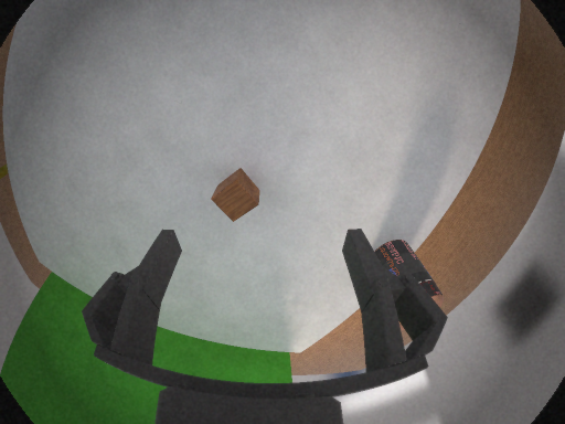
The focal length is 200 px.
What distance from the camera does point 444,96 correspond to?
0.501 feet

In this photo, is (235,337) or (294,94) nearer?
(294,94)

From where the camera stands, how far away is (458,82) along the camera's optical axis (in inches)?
5.52

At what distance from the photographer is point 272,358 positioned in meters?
0.509

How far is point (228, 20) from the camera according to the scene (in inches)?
4.52

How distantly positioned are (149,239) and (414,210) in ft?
1.175

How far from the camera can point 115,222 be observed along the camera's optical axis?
213 millimetres

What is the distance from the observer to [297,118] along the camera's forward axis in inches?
6.68

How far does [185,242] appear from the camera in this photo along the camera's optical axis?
0.237m

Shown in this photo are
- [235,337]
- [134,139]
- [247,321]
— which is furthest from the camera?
[235,337]

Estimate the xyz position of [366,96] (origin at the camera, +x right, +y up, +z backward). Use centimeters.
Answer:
(8.0, 10.9, -15.9)

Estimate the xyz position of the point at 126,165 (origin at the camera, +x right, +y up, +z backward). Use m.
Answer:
(-0.174, 0.052, -0.176)

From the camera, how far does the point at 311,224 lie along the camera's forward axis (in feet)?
0.766

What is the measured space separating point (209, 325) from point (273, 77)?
43.3 centimetres

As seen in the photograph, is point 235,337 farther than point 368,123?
Yes

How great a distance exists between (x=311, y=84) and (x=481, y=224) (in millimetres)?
2608

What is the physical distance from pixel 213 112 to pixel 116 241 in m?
0.240
